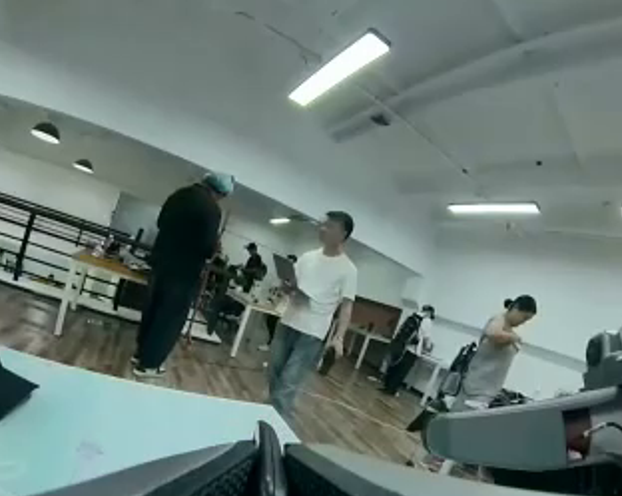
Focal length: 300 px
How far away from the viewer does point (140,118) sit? I'd estimate 310.1 cm.
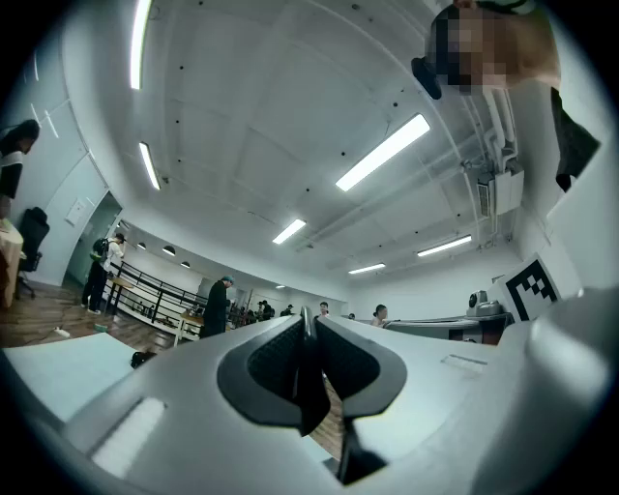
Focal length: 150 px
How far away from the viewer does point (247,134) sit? I'd estimate 203.7 cm.
